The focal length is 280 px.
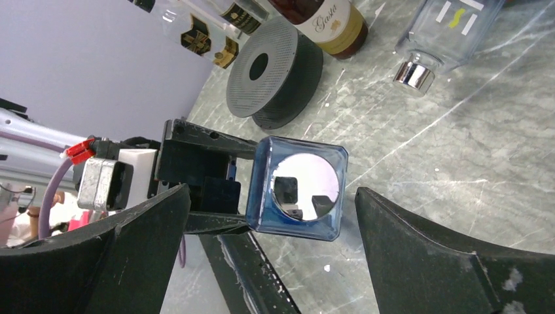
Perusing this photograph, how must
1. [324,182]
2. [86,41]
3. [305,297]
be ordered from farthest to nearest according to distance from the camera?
1. [86,41]
2. [305,297]
3. [324,182]

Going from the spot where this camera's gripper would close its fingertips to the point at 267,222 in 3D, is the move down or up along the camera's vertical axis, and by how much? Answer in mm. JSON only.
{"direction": "down", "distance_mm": 19}

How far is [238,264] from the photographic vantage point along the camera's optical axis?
0.499 m

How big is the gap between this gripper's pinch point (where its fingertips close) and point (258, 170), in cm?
2.9

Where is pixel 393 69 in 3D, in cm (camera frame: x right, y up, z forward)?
(15.1, 11.7, 38.5)

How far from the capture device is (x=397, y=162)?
34.2cm

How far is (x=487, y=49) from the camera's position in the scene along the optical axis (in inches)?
12.00

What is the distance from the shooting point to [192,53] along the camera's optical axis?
32.20 inches

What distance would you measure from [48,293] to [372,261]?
108mm

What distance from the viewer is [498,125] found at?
277mm

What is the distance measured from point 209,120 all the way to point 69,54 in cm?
36.3

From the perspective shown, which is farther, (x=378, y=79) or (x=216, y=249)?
(x=216, y=249)

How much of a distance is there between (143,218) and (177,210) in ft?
0.103

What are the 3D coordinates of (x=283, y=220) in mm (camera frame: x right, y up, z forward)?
(0, -37, 161)

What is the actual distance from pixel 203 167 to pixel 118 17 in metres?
0.617

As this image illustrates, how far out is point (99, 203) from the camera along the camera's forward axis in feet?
0.723

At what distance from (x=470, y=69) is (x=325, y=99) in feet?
0.673

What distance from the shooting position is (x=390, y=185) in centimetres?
34.1

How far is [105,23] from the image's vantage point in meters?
0.684

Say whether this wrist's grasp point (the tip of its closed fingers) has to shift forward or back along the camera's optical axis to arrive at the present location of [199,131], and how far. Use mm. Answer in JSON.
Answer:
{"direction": "forward", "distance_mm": 128}

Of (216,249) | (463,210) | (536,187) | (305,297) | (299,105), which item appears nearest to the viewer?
(536,187)

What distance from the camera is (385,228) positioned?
105 mm

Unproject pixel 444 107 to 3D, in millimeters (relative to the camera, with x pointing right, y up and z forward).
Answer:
(184, 55, 321)

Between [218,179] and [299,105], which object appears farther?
[299,105]

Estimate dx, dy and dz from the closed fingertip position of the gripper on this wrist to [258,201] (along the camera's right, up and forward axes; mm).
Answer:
(-8, -8, 16)

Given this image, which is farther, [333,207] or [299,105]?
[299,105]

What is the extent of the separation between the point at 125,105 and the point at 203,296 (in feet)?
1.843
